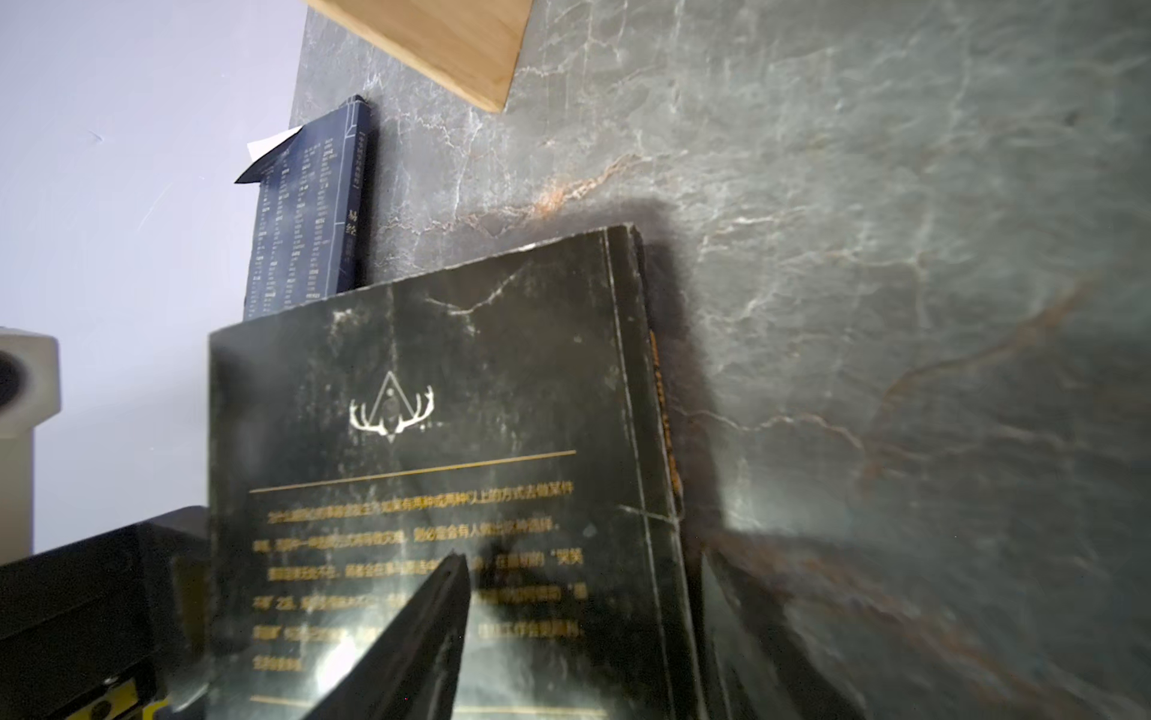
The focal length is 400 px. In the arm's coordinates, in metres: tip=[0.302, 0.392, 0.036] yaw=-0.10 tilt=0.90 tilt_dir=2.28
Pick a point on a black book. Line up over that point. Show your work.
Black book: at (437, 413)
Spot straight below the gripper: (577, 577)
Gap right in the picture: about -0.034 m
Gap up in the picture: about 0.036 m
Picture right, in the arm's axes = (cos(yaw), sin(yaw)) = (cos(-0.10), sin(-0.10)) = (0.995, -0.100)
Picture up, in the arm's axes = (-sin(yaw), cos(yaw)) = (0.100, 0.995)
Move = gap right * picture right + gap up * picture up = -0.034 * (0.995, -0.100) + 0.036 * (0.100, 0.995) = (-0.030, 0.039) m
New position = tip + move = (0.302, 0.392) + (-0.030, 0.039) = (0.272, 0.431) m
Length of the move = sqrt((-0.030)^2 + 0.039^2) = 0.049 m
Lined up already (within 0.02 m)? 0.049 >= 0.02, so no
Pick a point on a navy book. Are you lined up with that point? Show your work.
Navy book: at (309, 176)
Spot straight below the gripper: (577, 577)
Gap right in the picture: about -0.228 m
Gap up in the picture: about 0.172 m
Picture right, in the arm's axes = (cos(yaw), sin(yaw)) = (cos(-0.10), sin(-0.10)) = (0.995, -0.100)
Picture up, in the arm's axes = (-sin(yaw), cos(yaw)) = (0.100, 0.995)
Move = gap right * picture right + gap up * picture up = -0.228 * (0.995, -0.100) + 0.172 * (0.100, 0.995) = (-0.210, 0.194) m
New position = tip + move = (0.302, 0.392) + (-0.210, 0.194) = (0.092, 0.586) m
Length of the move = sqrt((-0.210)^2 + 0.194^2) = 0.286 m
Lined up (within 0.02 m)? 0.286 >= 0.02, so no
